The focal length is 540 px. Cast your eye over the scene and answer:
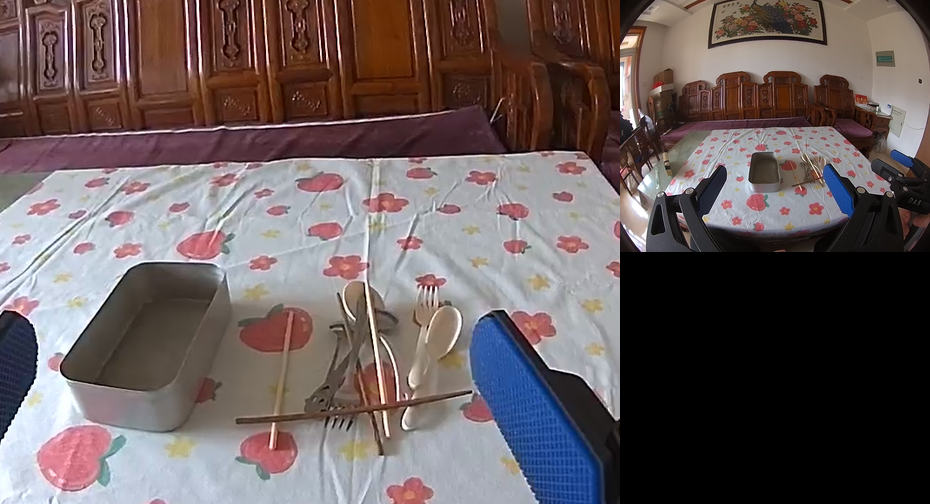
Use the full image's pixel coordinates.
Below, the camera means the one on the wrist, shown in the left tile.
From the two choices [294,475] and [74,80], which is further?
[74,80]

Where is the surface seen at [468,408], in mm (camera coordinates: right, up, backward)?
(143, -143, -456)

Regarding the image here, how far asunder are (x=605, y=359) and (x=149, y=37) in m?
1.603

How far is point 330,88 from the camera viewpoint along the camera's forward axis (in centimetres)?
154.5

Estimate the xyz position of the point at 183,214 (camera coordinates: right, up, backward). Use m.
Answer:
(-0.202, 0.060, -0.844)

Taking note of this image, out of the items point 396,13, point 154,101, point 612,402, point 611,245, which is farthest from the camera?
point 154,101

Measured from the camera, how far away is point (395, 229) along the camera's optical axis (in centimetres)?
74.5

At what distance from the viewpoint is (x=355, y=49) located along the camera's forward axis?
4.921 ft

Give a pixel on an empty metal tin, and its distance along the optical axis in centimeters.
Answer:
(148,347), 56.4 centimeters

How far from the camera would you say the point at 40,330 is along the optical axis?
595 millimetres

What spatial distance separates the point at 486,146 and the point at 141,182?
807 mm

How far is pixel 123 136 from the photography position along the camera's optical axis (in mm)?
1608

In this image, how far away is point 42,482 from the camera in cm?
40.0

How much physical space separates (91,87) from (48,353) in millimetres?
1395

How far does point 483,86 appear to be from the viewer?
4.803 ft

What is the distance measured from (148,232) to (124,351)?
286 millimetres

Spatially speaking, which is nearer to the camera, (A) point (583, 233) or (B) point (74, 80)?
(A) point (583, 233)

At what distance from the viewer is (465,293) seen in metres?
0.600
